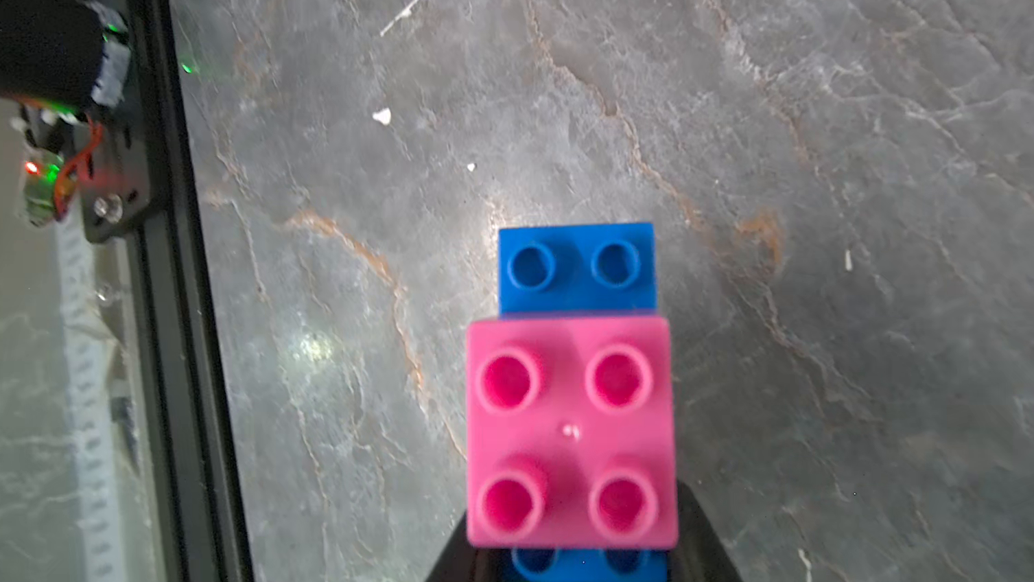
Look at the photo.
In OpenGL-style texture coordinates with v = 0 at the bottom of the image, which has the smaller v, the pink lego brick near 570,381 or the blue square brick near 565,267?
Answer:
the pink lego brick
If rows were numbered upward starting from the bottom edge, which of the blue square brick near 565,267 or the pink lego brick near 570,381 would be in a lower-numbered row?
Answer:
the pink lego brick
